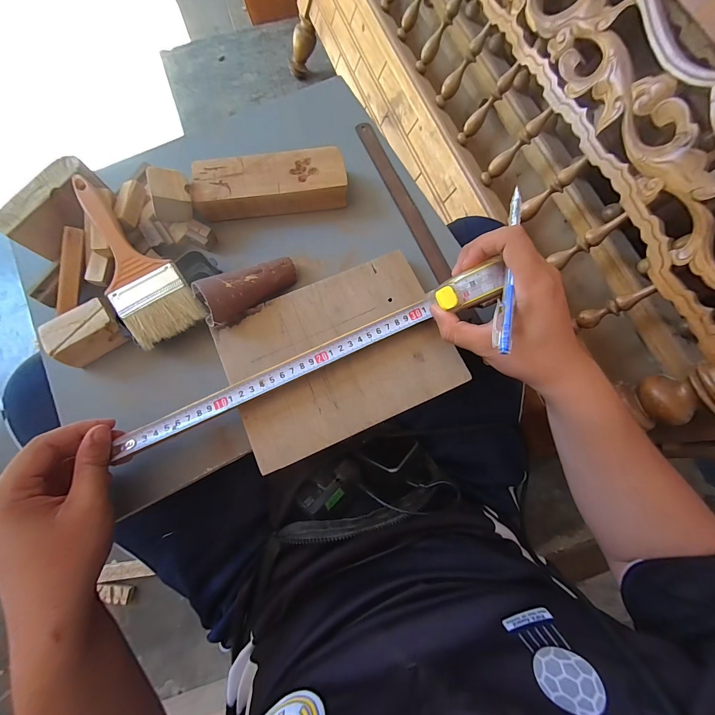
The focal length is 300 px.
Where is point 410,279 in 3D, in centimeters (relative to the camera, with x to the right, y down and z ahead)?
(5.7, -8.3, 32.3)

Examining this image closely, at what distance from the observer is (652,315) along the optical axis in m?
0.489

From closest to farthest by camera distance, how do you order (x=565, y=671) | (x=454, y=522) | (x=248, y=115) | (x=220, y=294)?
(x=565, y=671)
(x=220, y=294)
(x=454, y=522)
(x=248, y=115)

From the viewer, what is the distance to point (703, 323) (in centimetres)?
38.8

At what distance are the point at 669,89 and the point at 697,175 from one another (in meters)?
0.118

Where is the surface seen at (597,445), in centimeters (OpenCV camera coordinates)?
(20.6, 7.5, 26.1)

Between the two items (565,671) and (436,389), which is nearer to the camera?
(565,671)

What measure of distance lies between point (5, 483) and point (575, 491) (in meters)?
0.483

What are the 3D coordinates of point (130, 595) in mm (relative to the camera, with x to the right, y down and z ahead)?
(-527, 554, 708)

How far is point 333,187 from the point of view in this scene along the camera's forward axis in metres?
0.339

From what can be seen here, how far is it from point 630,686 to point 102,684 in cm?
35.5

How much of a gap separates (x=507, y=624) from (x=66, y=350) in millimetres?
433

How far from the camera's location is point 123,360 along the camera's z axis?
33.9cm

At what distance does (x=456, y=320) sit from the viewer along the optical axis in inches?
10.24

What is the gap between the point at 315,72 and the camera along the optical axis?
1074mm

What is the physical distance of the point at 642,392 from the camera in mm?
442

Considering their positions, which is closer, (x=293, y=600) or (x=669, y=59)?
(x=293, y=600)

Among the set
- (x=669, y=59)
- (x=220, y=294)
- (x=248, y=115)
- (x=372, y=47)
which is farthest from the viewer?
(x=248, y=115)

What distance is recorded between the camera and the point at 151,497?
300 mm

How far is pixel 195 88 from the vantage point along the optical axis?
1.068m

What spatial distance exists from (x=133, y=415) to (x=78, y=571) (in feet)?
0.565

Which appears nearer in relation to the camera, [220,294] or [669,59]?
[220,294]

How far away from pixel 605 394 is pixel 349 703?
28.6 centimetres
